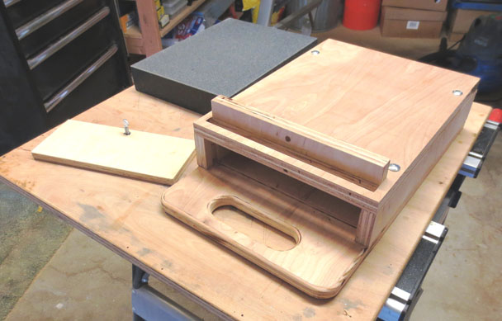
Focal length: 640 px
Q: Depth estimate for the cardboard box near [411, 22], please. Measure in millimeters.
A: Around 2815 millimeters.
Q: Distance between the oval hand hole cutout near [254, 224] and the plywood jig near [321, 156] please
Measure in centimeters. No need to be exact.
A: Best guess: 14 centimeters.
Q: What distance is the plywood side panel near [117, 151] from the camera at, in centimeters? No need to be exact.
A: The plywood side panel near [117, 151] sits about 100 centimeters away.
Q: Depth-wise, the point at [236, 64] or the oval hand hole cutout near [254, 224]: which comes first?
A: The oval hand hole cutout near [254, 224], it seems.
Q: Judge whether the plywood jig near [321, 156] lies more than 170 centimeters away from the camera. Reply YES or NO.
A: NO
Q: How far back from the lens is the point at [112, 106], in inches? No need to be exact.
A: Around 45 inches.
